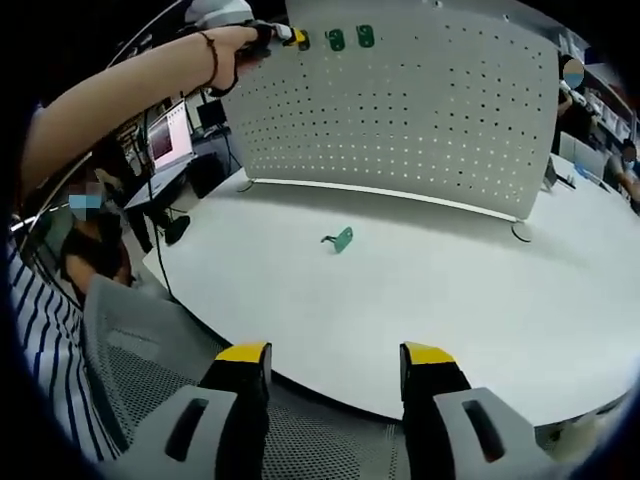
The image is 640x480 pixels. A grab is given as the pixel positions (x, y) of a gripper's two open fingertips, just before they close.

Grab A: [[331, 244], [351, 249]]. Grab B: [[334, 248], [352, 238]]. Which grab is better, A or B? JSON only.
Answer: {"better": "A", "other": "too_narrow"}

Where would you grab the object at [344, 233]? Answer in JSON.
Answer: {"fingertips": [[332, 235], [360, 246]]}

